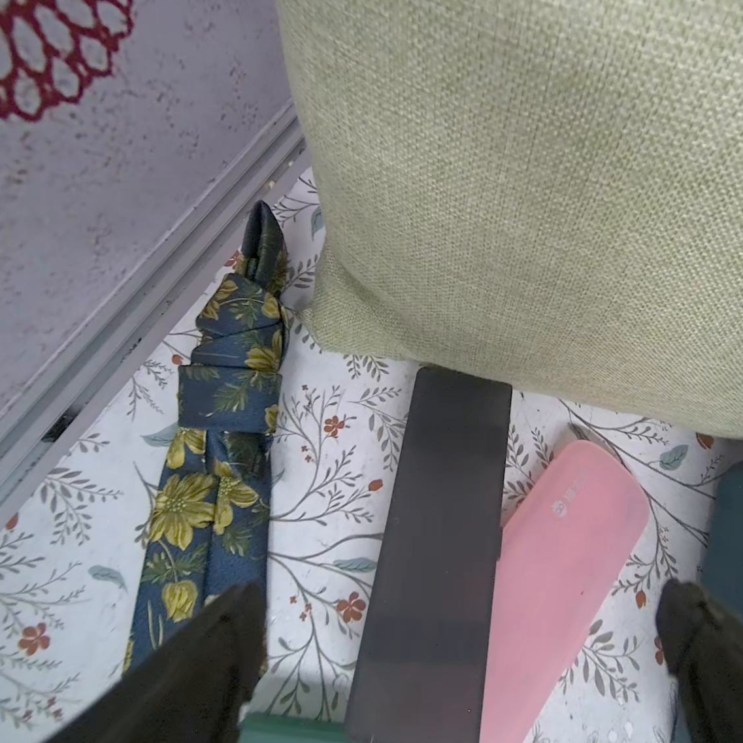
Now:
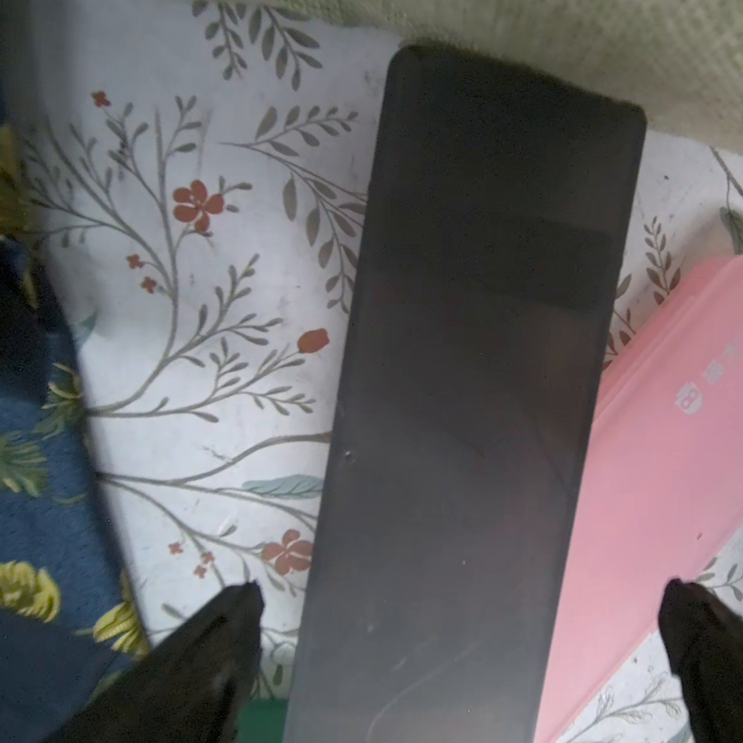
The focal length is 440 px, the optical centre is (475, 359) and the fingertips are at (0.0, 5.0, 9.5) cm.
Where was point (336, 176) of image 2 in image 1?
[391, 413]
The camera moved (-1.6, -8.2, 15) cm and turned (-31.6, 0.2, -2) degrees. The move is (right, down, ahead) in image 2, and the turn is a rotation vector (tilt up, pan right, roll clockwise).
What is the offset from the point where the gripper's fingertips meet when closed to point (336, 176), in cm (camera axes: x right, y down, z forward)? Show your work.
Match in image 1: (391, 413)
Lens distortion: small
With the camera's turn undone = (391, 413) rotated by (31.6, -0.2, 2) degrees = (384, 154)
Shift in x = 384 - 336 = 48 px
Pixels from centre = 384 - 475 = -91 px
Depth = (focal length * move right - pixels from centre * move ahead) / shift = (440 * (-1.6) - (-91) * 15) / 48 = (-704 - (-1365)) / 48 = 661 / 48 = 13.8 cm
Right of the camera ~ -4.3 cm
Down from the camera ~ -5.3 cm
Offset = (right, down, depth) - fingertips = (-4.3, -5.3, 13.8) - (0.0, 5.0, 9.5) = (-4.3, -10.3, 4.3) cm
Would the fingertips close on that exact spot? no
